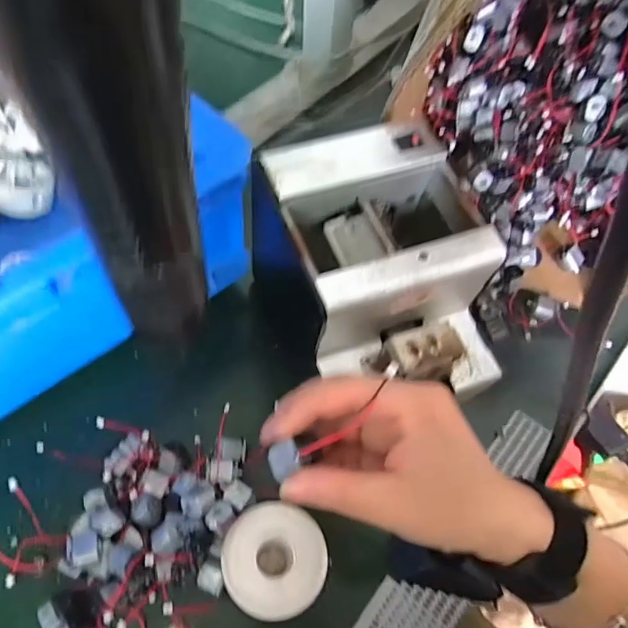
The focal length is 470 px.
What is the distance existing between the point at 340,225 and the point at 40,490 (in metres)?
0.290

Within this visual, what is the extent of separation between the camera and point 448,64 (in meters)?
0.503

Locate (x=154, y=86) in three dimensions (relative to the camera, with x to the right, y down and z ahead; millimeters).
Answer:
(-34, -47, 103)

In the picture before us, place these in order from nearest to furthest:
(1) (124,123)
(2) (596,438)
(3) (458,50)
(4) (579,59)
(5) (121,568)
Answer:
(1) (124,123)
(5) (121,568)
(4) (579,59)
(3) (458,50)
(2) (596,438)

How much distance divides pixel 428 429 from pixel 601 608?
0.457ft

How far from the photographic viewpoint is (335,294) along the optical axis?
27.0cm

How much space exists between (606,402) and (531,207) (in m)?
0.554

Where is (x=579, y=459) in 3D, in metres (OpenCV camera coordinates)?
(0.395, 0.220, 0.703)

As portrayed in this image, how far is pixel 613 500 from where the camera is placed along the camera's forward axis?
0.784 m

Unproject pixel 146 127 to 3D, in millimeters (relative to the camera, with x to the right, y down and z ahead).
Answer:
(-38, -41, 108)

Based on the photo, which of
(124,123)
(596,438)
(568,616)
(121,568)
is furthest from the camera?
(596,438)

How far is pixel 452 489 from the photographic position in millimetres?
194

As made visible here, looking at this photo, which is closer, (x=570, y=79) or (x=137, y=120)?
(x=137, y=120)

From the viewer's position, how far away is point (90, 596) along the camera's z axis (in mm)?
282

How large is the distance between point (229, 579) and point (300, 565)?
43 mm

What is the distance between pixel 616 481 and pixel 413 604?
64.0 centimetres

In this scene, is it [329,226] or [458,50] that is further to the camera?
[458,50]

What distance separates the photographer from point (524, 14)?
1.599ft

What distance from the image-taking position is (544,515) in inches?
8.34

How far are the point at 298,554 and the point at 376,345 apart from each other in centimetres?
14.8

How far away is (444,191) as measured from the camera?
1.094 ft

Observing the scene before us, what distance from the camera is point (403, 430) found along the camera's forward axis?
0.196m
